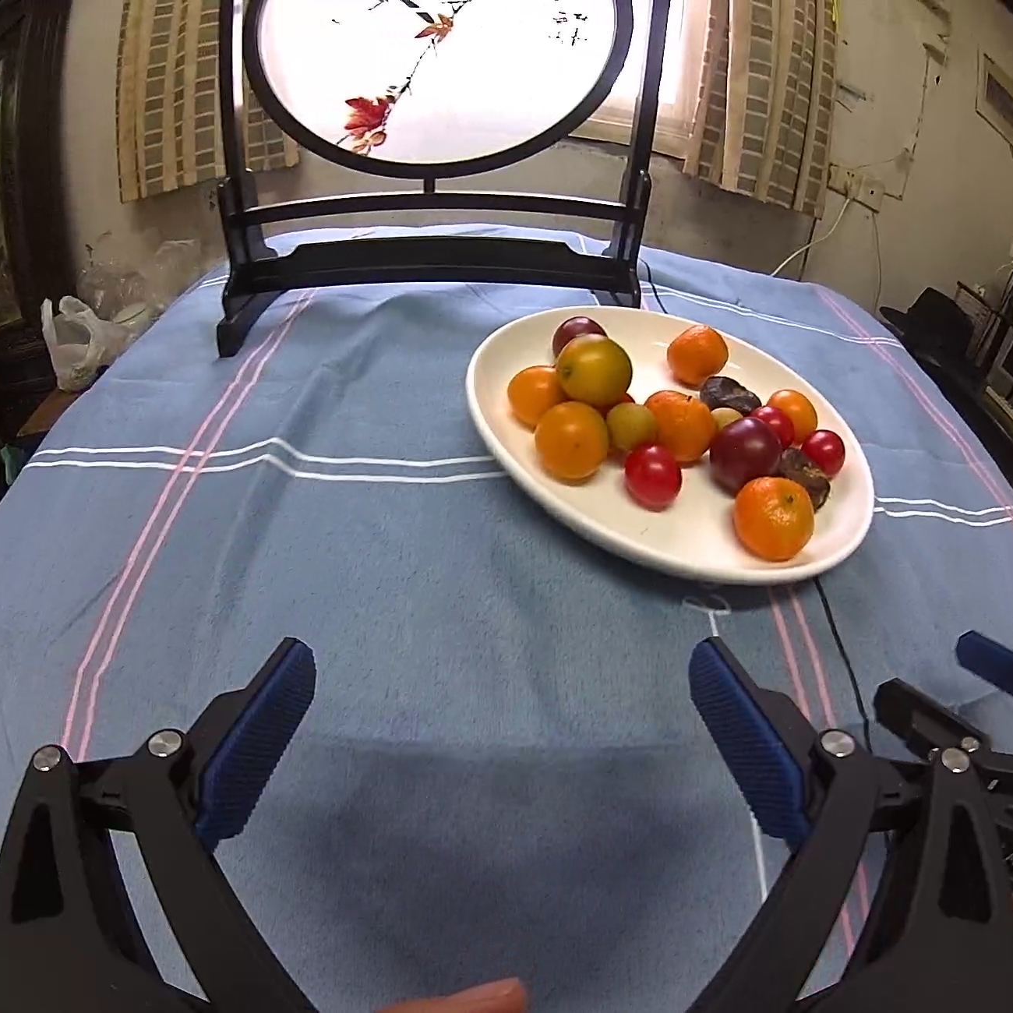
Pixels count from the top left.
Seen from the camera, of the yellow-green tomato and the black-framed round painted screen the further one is the black-framed round painted screen.
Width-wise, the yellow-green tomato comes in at 1.5 inches.
